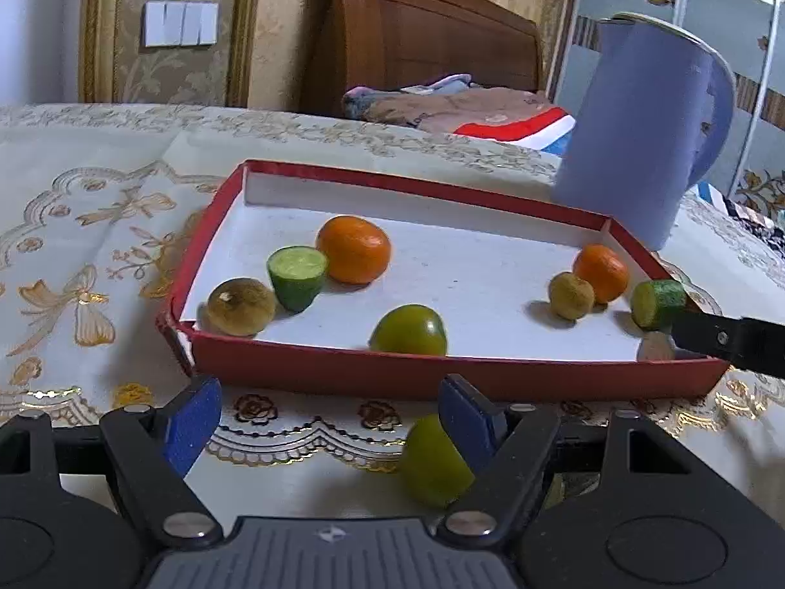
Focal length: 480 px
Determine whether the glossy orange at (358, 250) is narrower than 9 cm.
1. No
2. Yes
2

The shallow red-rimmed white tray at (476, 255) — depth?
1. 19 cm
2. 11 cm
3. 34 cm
3

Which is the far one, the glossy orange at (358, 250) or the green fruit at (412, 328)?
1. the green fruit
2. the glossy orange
2

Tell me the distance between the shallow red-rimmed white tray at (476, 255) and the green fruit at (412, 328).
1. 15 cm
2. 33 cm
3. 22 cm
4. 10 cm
1

